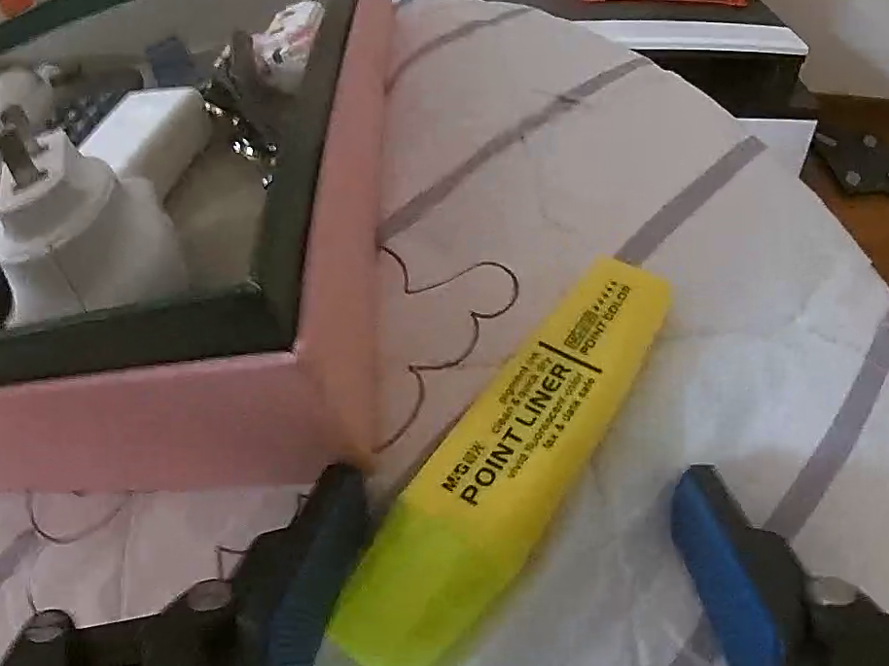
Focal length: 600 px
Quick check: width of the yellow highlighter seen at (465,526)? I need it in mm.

Approximately 25 mm.

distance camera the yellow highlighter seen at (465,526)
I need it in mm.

About 100 mm.

